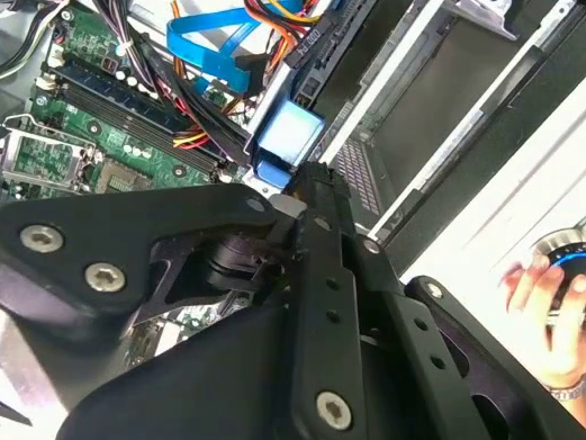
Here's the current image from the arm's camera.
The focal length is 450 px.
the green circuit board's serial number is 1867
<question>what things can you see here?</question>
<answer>black gripper, circuit board, cables, computer case, a person's hand</answer>
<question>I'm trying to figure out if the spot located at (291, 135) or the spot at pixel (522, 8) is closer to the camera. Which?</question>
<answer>the spot at pixel (522, 8)</answer>
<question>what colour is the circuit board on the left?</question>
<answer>green</answer>
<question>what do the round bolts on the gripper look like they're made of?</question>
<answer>shiny metal</answer>
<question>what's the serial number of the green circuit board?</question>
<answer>1867</answer>
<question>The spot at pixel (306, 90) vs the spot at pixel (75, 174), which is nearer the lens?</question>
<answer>the spot at pixel (306, 90)</answer>
